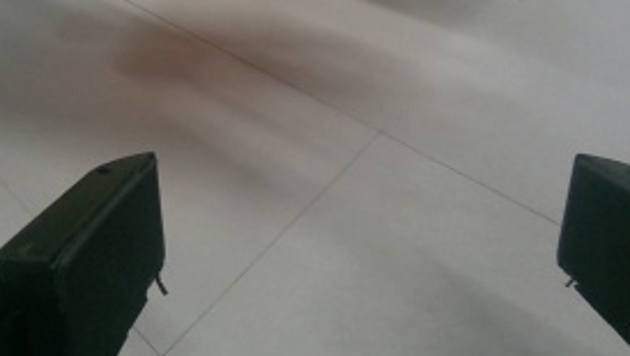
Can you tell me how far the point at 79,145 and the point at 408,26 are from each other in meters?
0.130

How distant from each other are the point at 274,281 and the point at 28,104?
0.132 meters

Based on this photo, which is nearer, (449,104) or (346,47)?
(449,104)

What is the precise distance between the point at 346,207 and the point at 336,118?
3.6cm

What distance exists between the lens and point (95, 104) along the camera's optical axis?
0.191 metres

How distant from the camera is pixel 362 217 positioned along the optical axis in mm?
145

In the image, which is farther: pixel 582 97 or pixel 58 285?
pixel 582 97

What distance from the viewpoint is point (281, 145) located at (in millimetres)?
165

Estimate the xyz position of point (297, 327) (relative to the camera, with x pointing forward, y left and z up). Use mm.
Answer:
(128, 4, -38)

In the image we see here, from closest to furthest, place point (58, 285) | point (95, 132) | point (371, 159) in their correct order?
point (58, 285) < point (371, 159) < point (95, 132)

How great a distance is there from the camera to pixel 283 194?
15.3cm

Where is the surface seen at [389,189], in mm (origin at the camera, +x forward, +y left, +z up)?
(149, -22, -3)

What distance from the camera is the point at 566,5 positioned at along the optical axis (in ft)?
0.613

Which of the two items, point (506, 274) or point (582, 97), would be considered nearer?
point (506, 274)

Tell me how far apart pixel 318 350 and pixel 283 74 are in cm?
10.2

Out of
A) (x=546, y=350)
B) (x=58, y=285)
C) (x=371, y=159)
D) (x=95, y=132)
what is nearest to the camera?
(x=58, y=285)

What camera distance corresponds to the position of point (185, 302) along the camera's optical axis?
13.7 centimetres

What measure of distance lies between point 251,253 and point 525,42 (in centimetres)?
12.2

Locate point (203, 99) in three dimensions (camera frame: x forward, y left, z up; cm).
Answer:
(18.4, 4.1, 2.9)

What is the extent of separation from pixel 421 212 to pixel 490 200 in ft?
0.064

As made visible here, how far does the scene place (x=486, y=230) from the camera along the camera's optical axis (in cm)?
13.7

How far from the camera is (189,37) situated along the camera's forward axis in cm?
20.7

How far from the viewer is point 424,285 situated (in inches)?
5.13
